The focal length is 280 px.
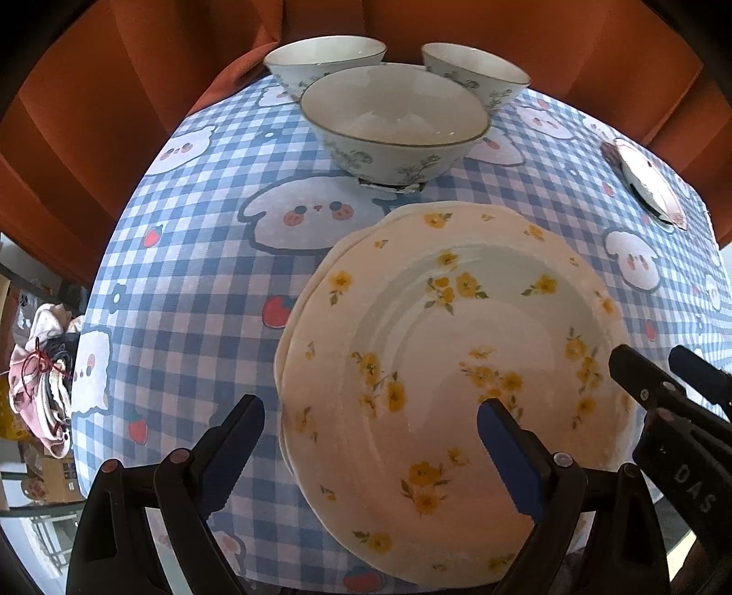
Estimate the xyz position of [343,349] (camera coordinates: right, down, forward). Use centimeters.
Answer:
(-1.1, 1.3, 12.5)

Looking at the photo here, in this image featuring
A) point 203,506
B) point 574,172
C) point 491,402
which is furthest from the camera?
point 574,172

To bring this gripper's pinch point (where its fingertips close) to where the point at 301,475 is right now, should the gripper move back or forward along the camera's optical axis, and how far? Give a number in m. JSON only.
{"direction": "back", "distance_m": 0.025}

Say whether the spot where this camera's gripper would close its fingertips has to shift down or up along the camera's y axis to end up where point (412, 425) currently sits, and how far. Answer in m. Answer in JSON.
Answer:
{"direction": "down", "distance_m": 0.019}

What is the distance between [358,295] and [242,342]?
3.40 inches

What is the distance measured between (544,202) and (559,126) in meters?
0.220

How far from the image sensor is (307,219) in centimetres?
19.5

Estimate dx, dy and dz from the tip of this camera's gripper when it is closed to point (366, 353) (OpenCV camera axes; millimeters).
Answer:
(-1, -19, 2)

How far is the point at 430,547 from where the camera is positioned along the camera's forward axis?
92 millimetres

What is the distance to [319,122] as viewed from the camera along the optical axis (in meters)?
0.154

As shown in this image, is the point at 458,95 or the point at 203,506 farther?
the point at 458,95

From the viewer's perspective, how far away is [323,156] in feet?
0.713

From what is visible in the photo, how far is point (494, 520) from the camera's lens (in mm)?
103

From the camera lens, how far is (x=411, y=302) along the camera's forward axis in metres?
0.143

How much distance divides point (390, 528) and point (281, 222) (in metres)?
0.203

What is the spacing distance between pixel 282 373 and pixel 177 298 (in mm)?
122

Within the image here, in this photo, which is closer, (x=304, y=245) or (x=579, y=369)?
(x=579, y=369)

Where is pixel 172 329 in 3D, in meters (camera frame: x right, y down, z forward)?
(-0.142, 0.007, 0.167)

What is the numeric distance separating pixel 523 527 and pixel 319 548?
0.383 feet

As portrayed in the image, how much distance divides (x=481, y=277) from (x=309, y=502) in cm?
14.5

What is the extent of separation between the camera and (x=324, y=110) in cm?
15.8

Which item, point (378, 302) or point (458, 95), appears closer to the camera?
point (378, 302)

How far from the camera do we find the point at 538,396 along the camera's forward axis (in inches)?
5.61

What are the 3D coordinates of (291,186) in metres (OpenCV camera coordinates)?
(-0.063, -0.109, 0.205)

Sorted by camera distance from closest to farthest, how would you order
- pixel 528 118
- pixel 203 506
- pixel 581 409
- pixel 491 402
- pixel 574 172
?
pixel 203 506 < pixel 491 402 < pixel 581 409 < pixel 574 172 < pixel 528 118

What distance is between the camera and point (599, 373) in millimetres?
127

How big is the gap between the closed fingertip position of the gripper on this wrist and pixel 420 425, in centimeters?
3.4
